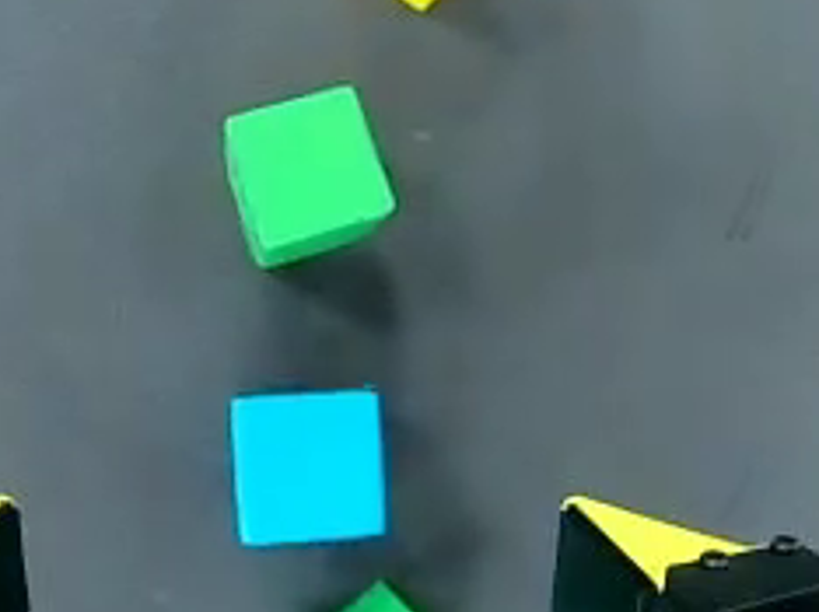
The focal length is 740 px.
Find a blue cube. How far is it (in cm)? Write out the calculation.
Pixel: (306, 449)
Opposite edges: (237, 472), (383, 462)
Size in the image = sqrt((383 - 237)^2 + (472 - 462)^2) = 146 px
Real size: about 3.0 cm
Depth = focal length * real size / size in the image = 740 * 3.0 / 146 = 15.2 cm
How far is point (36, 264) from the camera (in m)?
0.175
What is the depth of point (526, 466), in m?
0.180
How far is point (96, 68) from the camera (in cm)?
18.6
